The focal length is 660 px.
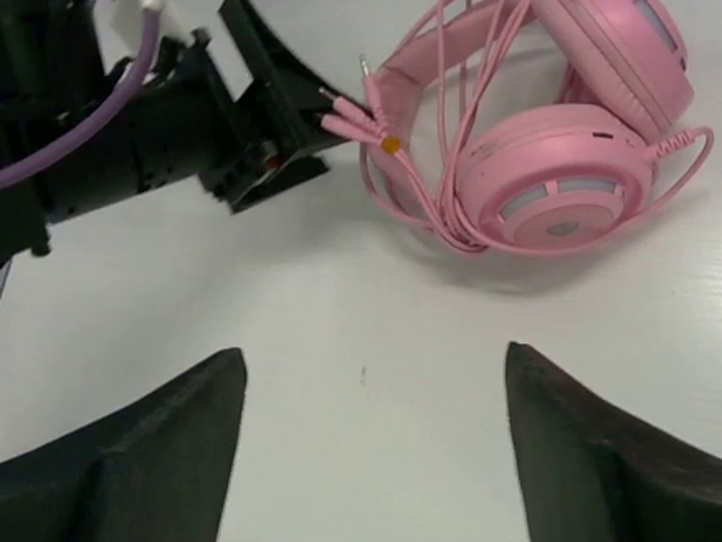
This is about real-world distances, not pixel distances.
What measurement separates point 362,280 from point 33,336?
35.6 cm

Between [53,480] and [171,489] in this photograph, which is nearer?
[53,480]

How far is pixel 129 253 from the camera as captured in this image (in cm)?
59.2

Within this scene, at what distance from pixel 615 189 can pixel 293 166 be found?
24.1 centimetres

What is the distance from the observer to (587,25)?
1.017 feet

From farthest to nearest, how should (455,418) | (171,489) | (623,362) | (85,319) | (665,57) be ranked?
(85,319) → (455,418) → (623,362) → (665,57) → (171,489)

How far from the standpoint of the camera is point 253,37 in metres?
0.37

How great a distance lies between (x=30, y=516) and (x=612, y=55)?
312mm

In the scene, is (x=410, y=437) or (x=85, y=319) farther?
(x=85, y=319)

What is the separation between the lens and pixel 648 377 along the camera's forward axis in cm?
35.4

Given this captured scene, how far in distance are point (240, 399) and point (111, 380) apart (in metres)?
0.46

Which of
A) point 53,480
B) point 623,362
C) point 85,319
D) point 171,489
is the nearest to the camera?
point 53,480

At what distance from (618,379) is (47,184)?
319 mm

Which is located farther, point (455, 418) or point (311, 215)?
point (311, 215)

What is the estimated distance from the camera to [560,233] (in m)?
0.34

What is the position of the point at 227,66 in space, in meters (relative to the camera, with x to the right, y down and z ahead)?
(-0.118, -0.181, 0.588)

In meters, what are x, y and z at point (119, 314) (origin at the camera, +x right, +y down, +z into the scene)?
(-0.209, 0.038, 0.578)

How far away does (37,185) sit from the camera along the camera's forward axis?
0.32 meters

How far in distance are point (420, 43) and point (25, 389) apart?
47.2 centimetres

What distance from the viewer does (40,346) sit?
0.62m

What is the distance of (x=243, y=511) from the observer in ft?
1.52

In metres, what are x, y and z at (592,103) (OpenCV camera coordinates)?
(0.118, -0.085, 0.327)

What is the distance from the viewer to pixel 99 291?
599 millimetres
